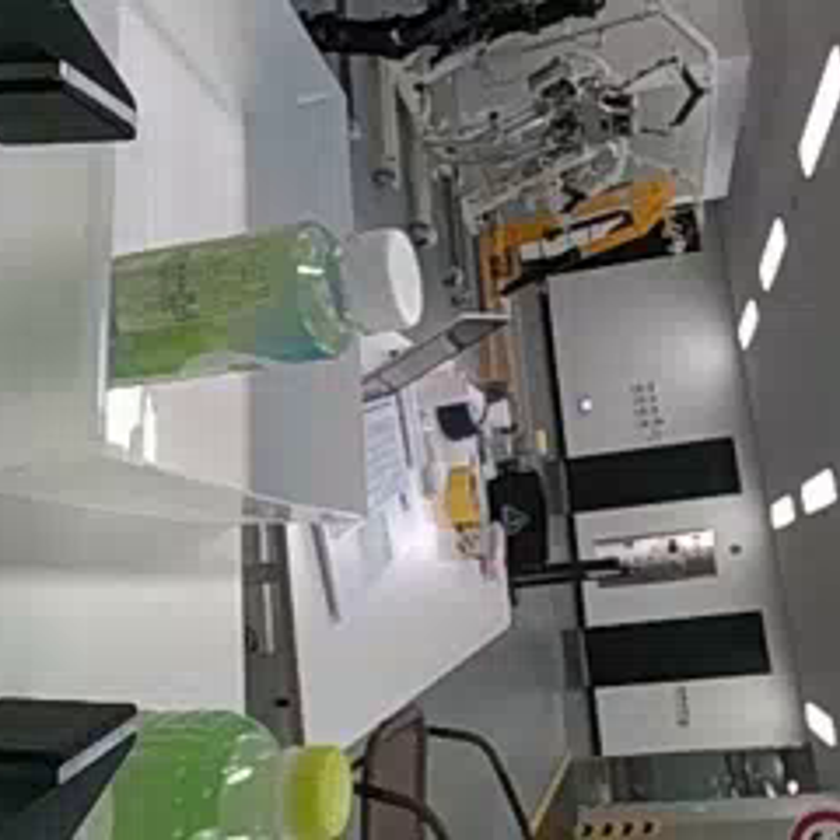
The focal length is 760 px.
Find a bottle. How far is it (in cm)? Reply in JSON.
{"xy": [264, 299], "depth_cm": 28.6}
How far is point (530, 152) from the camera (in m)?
4.460
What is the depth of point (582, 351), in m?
9.705
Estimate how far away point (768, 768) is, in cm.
933.1
